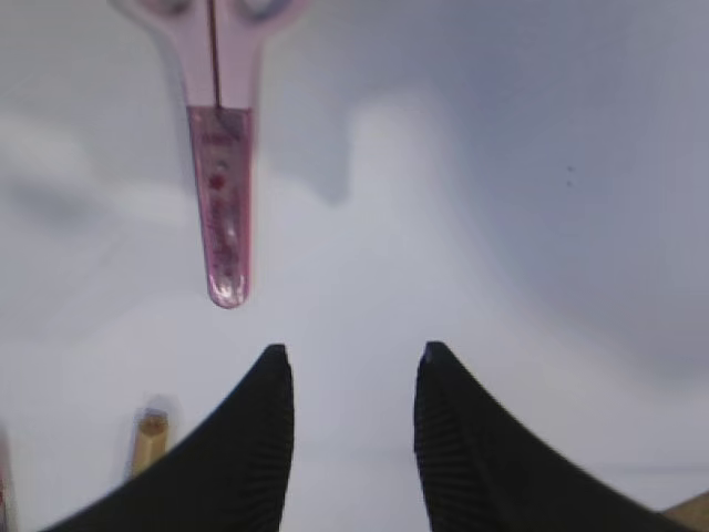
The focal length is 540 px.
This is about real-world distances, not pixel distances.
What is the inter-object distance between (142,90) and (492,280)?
0.431ft

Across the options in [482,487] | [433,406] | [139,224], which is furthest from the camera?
[139,224]

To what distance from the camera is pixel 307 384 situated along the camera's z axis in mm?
213

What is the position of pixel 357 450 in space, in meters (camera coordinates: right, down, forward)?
(0.000, 0.086, 0.229)

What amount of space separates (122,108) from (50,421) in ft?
0.430

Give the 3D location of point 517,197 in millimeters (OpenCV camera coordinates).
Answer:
(54, -16, 183)

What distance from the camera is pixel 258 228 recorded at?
18.3 cm

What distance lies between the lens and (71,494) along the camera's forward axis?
0.761 ft

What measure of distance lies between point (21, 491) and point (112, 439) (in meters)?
0.051

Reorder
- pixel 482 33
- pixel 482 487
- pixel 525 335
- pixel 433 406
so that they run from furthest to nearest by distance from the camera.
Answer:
pixel 525 335, pixel 482 33, pixel 433 406, pixel 482 487

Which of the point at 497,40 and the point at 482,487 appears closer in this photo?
the point at 482,487

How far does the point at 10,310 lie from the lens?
192 millimetres

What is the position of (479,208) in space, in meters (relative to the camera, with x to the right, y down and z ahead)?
(0.041, -0.012, 0.184)

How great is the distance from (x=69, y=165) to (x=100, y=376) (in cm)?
8.3

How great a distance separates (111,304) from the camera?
193mm

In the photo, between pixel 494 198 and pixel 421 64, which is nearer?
pixel 421 64

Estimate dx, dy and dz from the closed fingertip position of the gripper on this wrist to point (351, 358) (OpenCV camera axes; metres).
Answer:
(-0.001, 0.018, 0.088)

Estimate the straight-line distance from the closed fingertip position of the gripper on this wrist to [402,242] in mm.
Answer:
74

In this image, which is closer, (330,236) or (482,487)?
(482,487)

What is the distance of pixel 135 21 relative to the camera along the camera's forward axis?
0.153 metres

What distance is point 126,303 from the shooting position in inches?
7.58

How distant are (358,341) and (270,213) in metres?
0.061

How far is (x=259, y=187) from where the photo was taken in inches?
6.94

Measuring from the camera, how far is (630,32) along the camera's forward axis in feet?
0.530

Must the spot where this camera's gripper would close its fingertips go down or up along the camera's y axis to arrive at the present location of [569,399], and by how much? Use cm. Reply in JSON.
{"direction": "down", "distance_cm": 3.8}

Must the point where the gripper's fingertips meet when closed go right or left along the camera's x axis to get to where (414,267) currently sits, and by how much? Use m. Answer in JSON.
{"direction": "right", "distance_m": 0.022}

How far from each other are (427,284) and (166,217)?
3.63 inches
